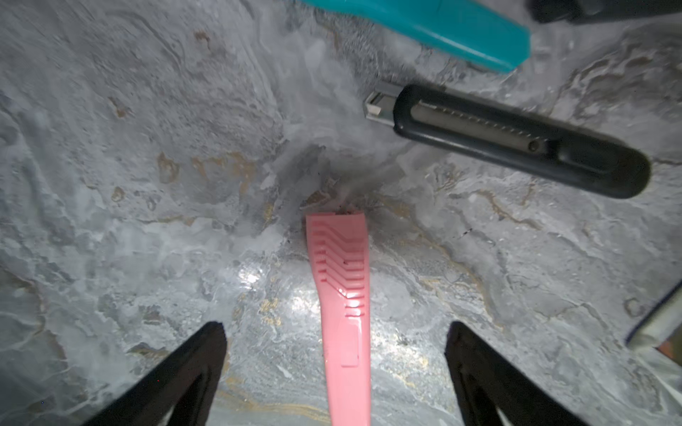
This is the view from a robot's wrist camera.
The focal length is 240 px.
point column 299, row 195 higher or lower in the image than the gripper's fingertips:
higher
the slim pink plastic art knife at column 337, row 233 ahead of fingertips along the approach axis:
4.6 cm
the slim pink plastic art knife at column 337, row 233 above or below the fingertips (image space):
above
